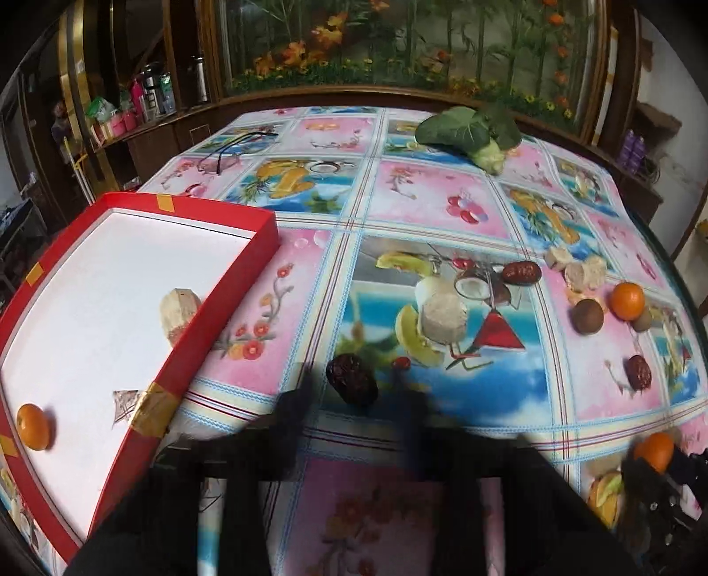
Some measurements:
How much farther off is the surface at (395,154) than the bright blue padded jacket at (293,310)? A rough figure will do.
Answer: This photo doesn't show any bright blue padded jacket.
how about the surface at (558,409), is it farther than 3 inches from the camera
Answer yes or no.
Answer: Yes.
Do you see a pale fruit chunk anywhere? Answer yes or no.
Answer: Yes.
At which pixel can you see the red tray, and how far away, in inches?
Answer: (230,306), 6 inches
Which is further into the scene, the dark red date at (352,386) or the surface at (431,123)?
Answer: The surface at (431,123).
